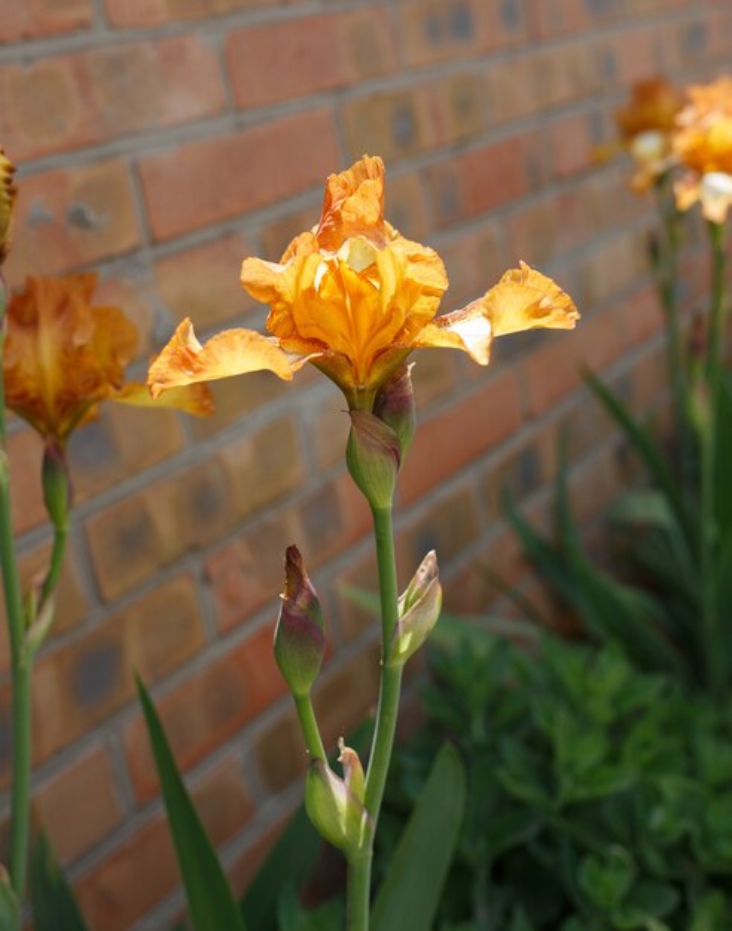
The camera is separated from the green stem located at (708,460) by 1048 millimeters.
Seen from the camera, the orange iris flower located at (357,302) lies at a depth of 578 millimeters.
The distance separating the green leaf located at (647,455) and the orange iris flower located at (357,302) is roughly 580 millimeters.
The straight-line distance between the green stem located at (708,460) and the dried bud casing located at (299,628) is 497 millimeters.
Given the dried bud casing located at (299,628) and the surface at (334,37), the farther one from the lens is the surface at (334,37).
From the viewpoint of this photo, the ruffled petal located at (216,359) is 562 millimeters away.
